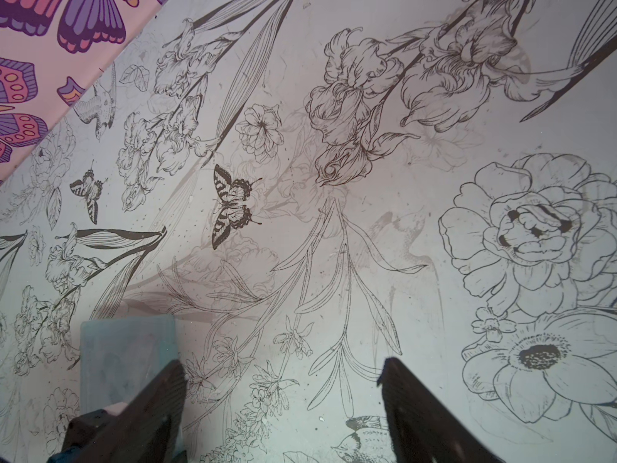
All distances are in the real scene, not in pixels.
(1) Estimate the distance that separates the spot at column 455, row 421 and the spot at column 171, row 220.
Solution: 0.324 m
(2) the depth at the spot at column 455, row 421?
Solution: 0.072 m
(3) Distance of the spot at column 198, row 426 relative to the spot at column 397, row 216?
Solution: 0.296 m
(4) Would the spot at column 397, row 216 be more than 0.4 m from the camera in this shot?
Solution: No
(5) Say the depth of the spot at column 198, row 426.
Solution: 0.282 m
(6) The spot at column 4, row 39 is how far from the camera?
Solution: 0.314 m
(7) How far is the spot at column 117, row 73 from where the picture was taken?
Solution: 0.365 m
